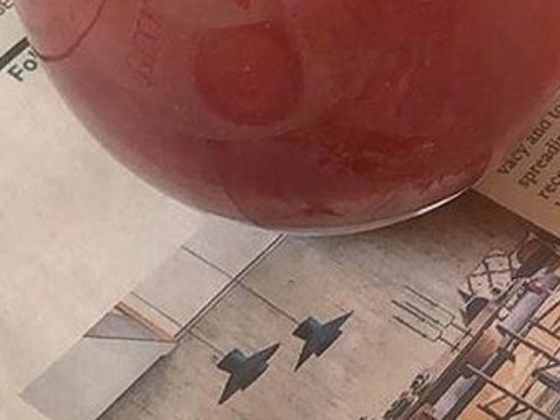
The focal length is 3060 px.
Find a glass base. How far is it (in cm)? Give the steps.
Location: (354, 226)
Opposite edges: (228, 219), (467, 190)
Apparent size = sqrt((467 - 228)^2 + (219 - 190)^2) = 241 px
Real size: about 3.4 cm
Distance = focal length * real size / apparent size = 3060 * 3.4 / 241 = 43.2 cm
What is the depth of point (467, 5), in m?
0.388
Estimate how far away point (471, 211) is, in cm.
43.8
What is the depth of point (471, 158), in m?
0.415
